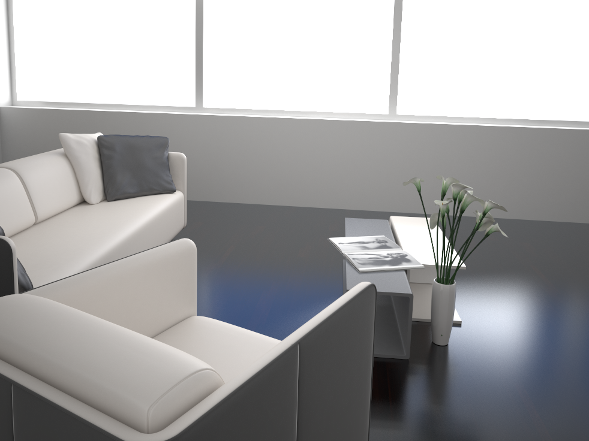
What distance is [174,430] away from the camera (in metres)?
0.94

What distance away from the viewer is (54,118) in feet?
17.4

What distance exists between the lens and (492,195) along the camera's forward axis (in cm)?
497

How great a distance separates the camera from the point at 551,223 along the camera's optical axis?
4.90 meters

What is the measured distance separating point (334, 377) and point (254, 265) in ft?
7.21

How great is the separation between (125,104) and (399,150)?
2837 mm

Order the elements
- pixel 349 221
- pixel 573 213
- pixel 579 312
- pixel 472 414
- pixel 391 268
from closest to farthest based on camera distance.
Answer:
pixel 472 414
pixel 391 268
pixel 579 312
pixel 349 221
pixel 573 213

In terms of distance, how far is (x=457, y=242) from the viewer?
4223 mm

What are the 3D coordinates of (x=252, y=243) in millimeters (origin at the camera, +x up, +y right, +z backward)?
(-171, -316, -4058)

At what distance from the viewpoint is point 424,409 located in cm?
214

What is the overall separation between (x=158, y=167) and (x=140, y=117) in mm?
1548

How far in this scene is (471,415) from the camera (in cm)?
212

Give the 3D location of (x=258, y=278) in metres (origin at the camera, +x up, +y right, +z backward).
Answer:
(-0.36, -0.22, -3.38)

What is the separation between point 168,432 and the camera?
0.93 metres

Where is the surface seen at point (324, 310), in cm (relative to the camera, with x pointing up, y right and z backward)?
(-23, 8, -140)

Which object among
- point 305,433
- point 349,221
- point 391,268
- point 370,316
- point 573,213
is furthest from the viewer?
point 573,213

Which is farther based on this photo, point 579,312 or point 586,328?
point 579,312

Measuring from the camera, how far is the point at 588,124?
489 centimetres

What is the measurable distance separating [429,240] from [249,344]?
1.72m

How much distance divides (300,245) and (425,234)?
3.52ft

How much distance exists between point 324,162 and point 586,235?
2355 millimetres

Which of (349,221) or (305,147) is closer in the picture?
(349,221)

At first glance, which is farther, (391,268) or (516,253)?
(516,253)
